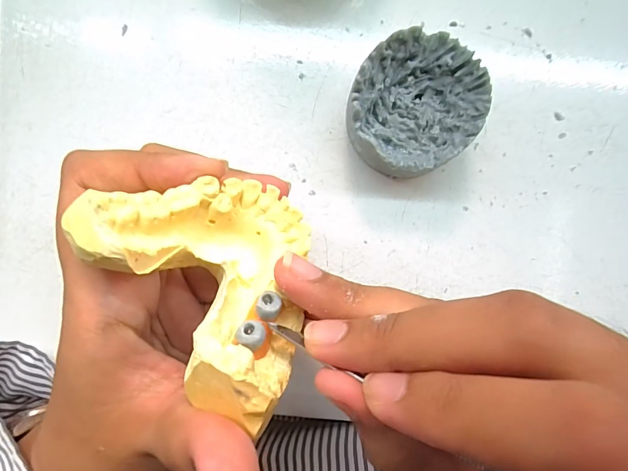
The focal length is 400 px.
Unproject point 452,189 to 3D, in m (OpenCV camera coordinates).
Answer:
(0.061, -0.020, 0.178)

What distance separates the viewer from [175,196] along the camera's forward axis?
0.376ft

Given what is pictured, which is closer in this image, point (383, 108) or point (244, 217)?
point (244, 217)

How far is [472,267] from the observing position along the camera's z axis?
17.9cm

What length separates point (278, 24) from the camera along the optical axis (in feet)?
0.57

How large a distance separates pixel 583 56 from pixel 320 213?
5.16 inches

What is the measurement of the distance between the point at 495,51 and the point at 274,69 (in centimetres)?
9.6

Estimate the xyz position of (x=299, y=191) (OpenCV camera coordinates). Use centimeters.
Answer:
(-0.6, -1.9, 17.8)

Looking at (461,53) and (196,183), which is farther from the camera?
(461,53)

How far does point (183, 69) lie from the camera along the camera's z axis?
17.5 cm

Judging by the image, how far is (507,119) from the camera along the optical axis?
0.18 m

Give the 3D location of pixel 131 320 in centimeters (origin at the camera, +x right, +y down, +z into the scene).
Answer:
(-5.4, 2.5, 11.9)

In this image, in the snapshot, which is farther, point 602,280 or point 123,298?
point 602,280

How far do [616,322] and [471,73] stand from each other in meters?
0.13

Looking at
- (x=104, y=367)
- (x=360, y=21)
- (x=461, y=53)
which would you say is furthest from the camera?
(x=360, y=21)

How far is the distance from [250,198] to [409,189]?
3.15 inches

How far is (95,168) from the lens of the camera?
0.11m

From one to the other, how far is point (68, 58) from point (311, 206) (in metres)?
0.12

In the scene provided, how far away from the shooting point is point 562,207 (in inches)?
6.98

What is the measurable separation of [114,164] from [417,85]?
0.385ft

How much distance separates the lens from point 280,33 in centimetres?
17.4

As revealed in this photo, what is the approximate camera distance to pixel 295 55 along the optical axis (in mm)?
174

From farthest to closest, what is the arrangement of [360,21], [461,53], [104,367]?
1. [360,21]
2. [461,53]
3. [104,367]
